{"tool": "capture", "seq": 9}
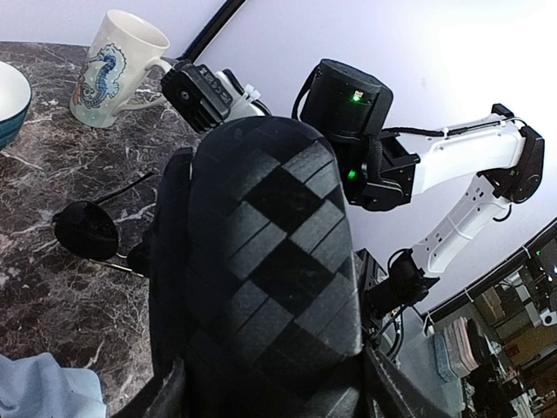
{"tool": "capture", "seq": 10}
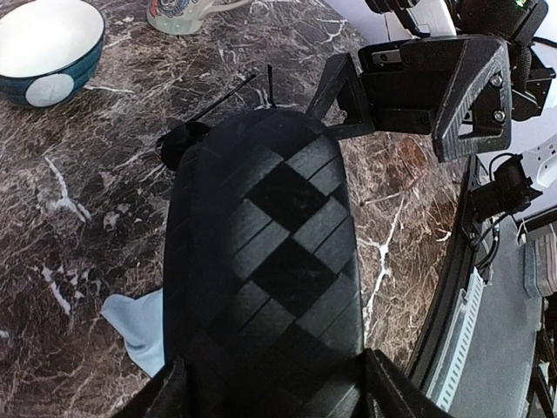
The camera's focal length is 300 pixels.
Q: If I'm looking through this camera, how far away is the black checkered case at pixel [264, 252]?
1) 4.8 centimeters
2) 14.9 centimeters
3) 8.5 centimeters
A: 3)
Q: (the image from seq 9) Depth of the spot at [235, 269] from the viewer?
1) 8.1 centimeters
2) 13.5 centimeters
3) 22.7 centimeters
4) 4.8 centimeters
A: 1)
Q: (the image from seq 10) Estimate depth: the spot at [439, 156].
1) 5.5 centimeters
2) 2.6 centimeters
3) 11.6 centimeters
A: 3)
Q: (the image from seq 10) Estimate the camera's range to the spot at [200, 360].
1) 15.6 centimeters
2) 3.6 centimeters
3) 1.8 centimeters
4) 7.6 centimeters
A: 4)
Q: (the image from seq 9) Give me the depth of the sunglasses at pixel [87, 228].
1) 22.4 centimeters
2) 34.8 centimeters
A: 1)
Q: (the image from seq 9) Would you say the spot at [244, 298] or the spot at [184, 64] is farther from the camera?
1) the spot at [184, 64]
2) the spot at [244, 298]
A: 1)
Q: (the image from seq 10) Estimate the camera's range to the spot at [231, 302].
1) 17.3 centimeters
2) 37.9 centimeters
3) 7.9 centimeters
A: 3)
